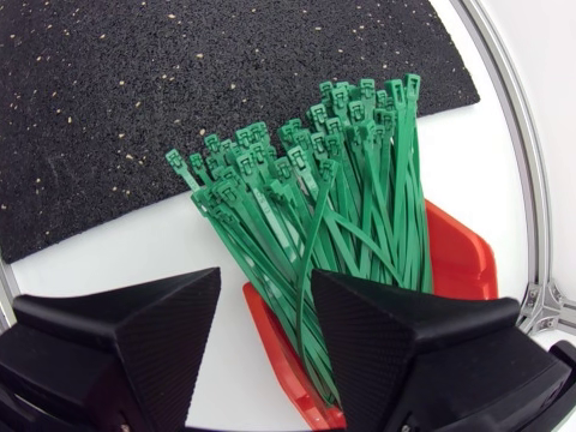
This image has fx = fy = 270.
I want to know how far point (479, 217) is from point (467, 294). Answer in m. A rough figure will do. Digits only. 0.18
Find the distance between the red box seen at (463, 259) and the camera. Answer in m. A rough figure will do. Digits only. 0.15
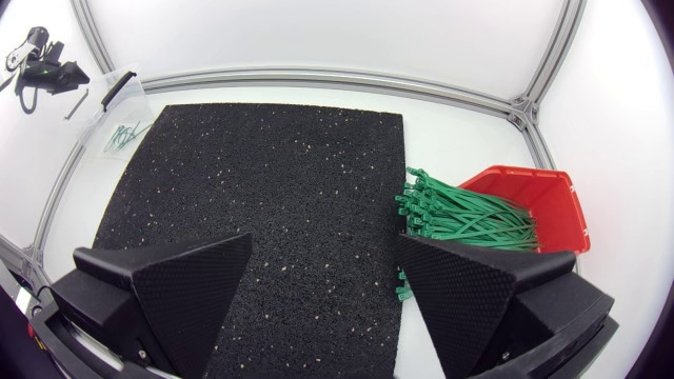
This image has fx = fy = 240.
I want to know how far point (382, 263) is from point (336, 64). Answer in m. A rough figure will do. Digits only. 0.45
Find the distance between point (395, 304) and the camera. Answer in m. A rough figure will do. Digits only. 0.28
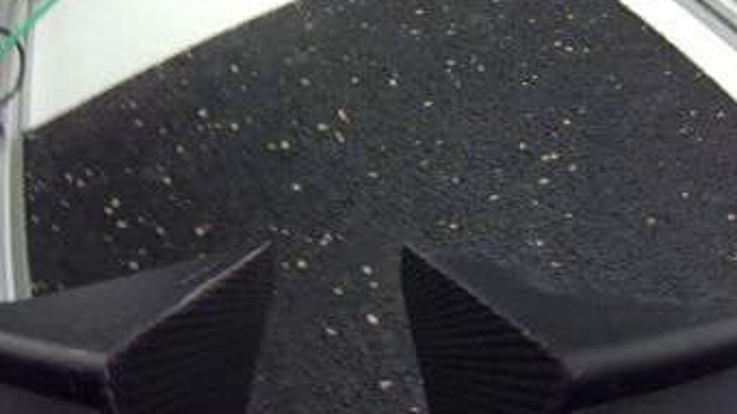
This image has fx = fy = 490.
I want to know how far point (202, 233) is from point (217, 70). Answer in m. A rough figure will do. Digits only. 0.16
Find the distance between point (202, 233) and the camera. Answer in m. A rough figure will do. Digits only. 0.34
